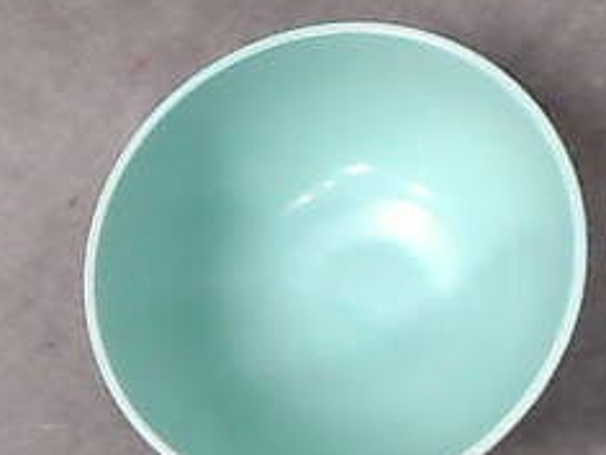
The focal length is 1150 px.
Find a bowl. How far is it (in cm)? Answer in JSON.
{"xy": [337, 266], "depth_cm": 32.4}
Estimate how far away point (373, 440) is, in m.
0.293
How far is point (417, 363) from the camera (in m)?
0.311
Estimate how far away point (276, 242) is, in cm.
32.7
